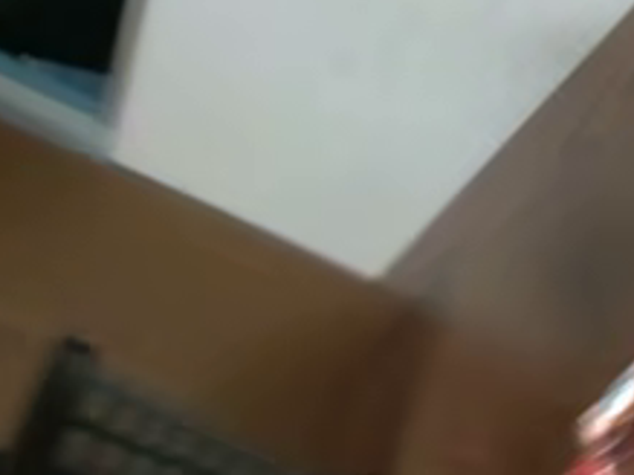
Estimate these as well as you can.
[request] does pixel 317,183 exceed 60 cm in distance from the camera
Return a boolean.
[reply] True
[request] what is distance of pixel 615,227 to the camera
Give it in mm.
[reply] About 533 mm
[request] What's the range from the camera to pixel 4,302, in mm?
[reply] About 1057 mm
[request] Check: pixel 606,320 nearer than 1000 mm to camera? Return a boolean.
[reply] True
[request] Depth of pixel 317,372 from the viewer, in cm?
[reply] About 111.0 cm
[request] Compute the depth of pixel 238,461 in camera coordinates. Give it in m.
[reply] About 0.710 m
